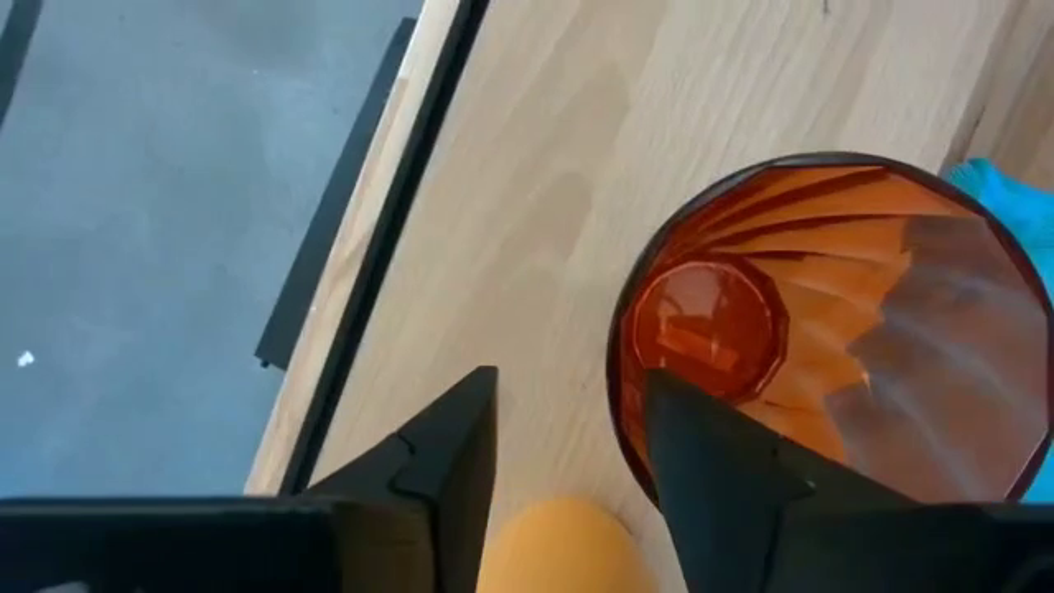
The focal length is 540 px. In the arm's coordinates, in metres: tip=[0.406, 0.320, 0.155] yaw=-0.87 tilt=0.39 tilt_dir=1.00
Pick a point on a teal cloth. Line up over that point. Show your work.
Teal cloth: pixel (1018, 205)
Spot straight below the gripper: (589, 352)
Error right in the picture: about 0.191 m
Error up in the picture: about 0.063 m
Picture right, in the arm's axes = (cos(yaw), sin(yaw)) = (cos(-0.87), sin(-0.87)) = (0.645, -0.764)
Picture up, in the arm's axes = (-sin(yaw), cos(yaw)) = (0.764, 0.645)
Move = error right * picture right + error up * picture up = 0.191 * (0.645, -0.764) + 0.063 * (0.764, 0.645) = (0.171, -0.105) m
Goal = tip + move = (0.406, 0.320) + (0.171, -0.105) = (0.577, 0.215) m
Length of the move = sqrt(0.171^2 + (-0.105)^2) = 0.201 m
Lined up before the move (within 0.02 m)? 0.201 >= 0.02, so no
